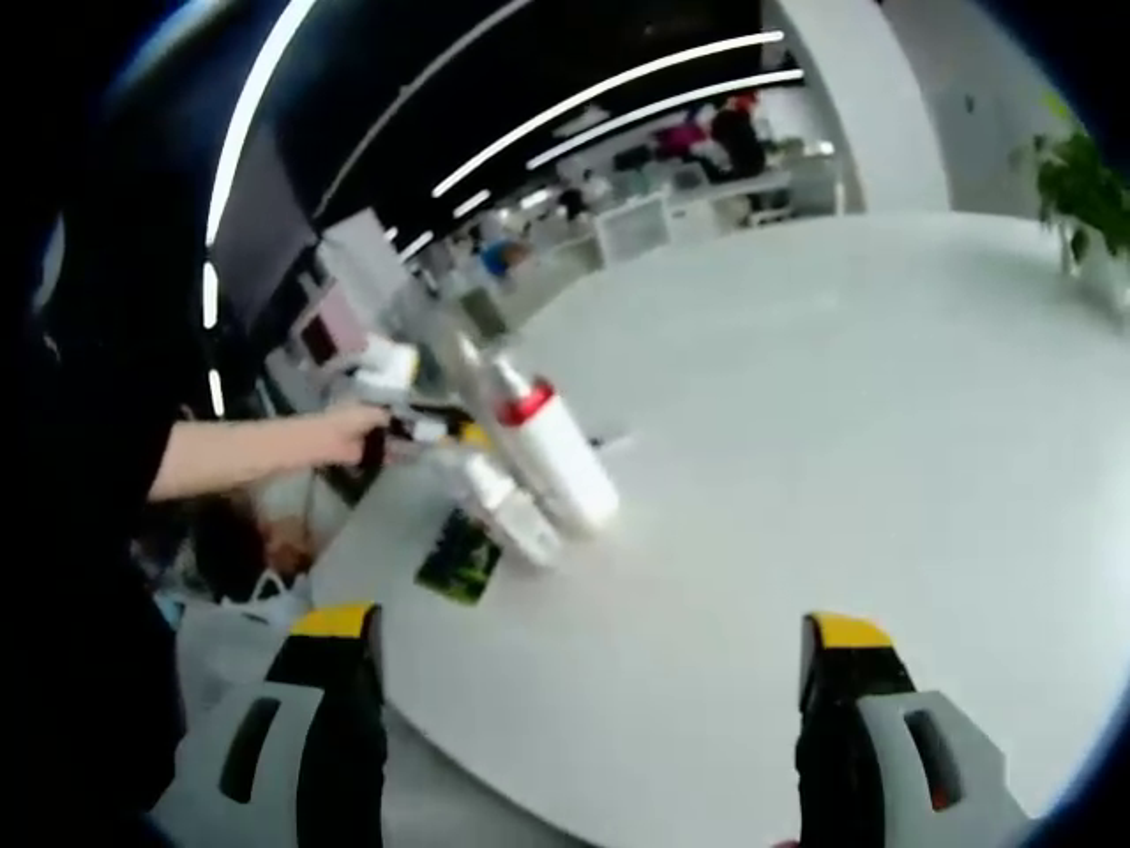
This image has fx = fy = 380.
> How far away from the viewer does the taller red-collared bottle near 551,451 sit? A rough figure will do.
Roughly 0.25 meters.
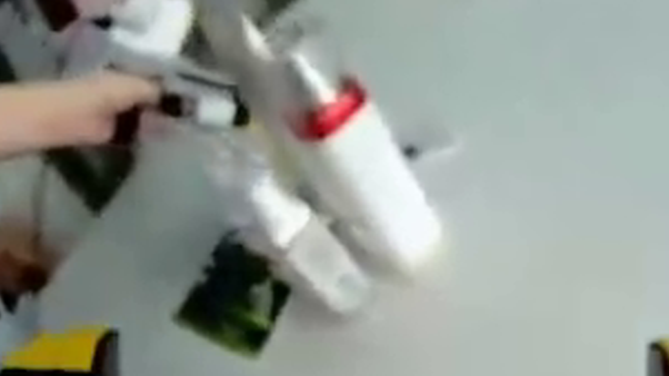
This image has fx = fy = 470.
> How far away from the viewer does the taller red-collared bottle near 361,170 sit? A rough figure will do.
Roughly 0.24 meters.
